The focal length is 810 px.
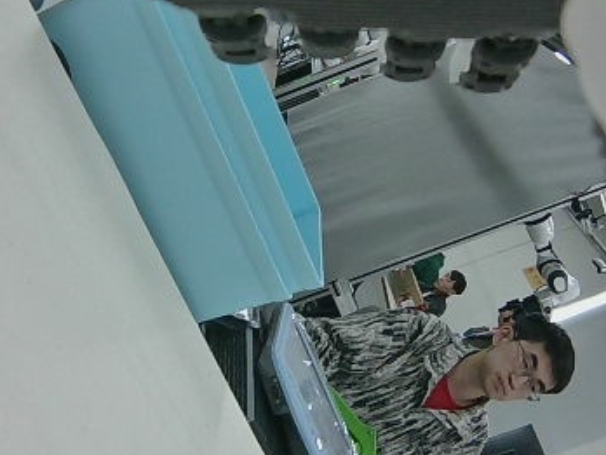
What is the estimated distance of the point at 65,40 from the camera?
0.649 meters

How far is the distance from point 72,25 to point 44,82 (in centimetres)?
7.3

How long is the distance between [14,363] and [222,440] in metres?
0.296

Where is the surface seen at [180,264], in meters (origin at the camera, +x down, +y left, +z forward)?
(0.032, 0.108, 0.715)

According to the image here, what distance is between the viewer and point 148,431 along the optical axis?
0.555 meters

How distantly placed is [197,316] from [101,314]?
0.195 metres

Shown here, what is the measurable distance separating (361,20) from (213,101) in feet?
1.935

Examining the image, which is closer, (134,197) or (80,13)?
(80,13)

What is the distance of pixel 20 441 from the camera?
0.408 meters

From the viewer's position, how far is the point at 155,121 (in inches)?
26.38

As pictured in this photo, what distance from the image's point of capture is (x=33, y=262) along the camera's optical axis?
1.601 feet

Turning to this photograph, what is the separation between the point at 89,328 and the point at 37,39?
9.15 inches

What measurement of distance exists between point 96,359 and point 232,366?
1.301ft

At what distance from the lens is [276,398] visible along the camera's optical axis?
3.040 ft

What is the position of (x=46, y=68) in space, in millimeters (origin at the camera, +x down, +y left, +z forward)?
(-118, 191, 608)

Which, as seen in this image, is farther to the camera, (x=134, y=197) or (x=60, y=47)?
(x=134, y=197)

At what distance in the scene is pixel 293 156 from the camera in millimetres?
911

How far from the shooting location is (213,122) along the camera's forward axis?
2.208 feet

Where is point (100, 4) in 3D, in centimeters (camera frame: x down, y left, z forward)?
(-17.6, 15.9, 64.0)

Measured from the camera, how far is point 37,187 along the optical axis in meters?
0.527
